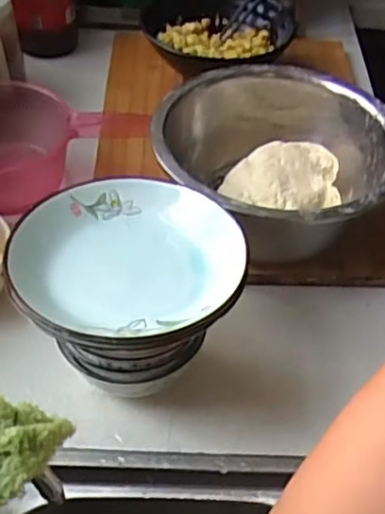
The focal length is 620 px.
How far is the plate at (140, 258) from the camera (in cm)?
46.6
